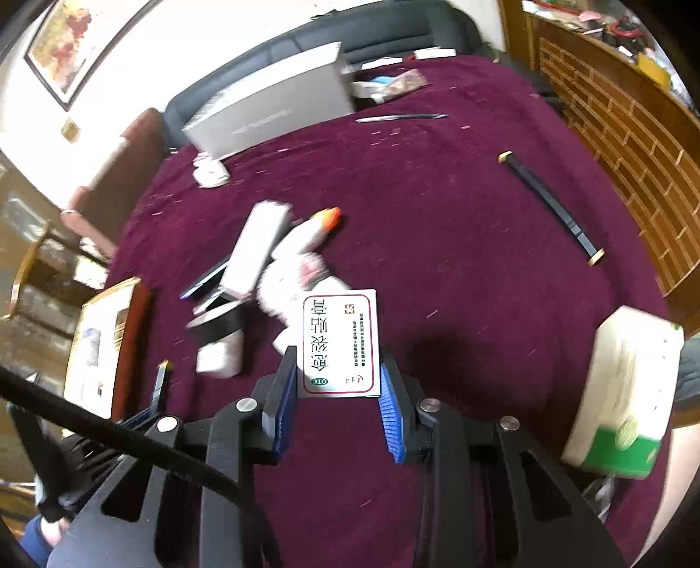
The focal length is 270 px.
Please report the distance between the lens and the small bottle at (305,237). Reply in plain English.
The distance from the camera to the small bottle at (305,237) is 9.5 in.
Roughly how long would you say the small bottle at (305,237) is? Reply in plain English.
Measured along its longest side, the small bottle at (305,237) is about 3.0 in.
